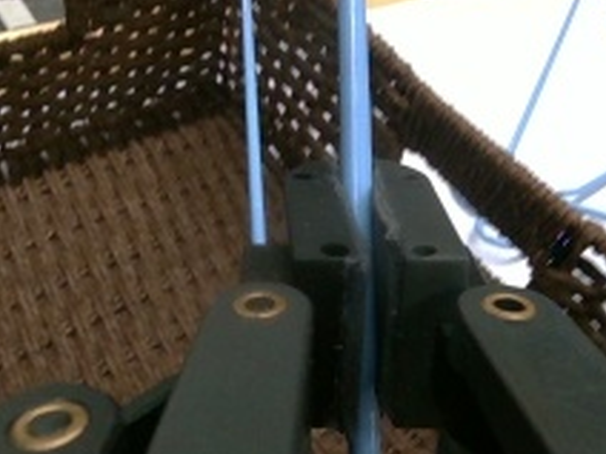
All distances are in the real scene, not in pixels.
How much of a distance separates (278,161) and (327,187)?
9.56 inches

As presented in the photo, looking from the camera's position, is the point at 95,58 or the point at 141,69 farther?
the point at 141,69

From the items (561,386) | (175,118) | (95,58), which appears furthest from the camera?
(175,118)

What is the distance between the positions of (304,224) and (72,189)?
0.850 feet

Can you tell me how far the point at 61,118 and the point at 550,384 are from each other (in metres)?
0.32

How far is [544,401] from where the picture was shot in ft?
0.20

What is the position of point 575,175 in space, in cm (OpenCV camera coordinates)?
(18.0, -3.3, 40.9)

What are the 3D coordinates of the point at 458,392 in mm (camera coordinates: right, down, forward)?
(21, 23, 83)

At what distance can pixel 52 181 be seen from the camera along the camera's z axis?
1.071 ft

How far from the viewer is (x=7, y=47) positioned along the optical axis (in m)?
0.29

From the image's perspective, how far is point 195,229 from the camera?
0.32 meters

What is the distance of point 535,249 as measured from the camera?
22.9 cm

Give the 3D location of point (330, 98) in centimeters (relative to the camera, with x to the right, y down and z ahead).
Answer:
(1.3, -6.0, 29.8)

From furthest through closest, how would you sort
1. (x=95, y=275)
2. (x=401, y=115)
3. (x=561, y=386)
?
(x=95, y=275)
(x=401, y=115)
(x=561, y=386)

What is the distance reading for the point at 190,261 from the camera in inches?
12.12

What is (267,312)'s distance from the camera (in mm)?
76

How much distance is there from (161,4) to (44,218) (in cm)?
12.5

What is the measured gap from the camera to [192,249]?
0.31m

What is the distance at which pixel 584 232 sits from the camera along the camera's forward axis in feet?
0.69

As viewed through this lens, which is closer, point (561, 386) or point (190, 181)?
point (561, 386)

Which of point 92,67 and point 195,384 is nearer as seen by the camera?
point 195,384

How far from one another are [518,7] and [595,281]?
0.40 meters

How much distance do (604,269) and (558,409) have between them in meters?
0.17
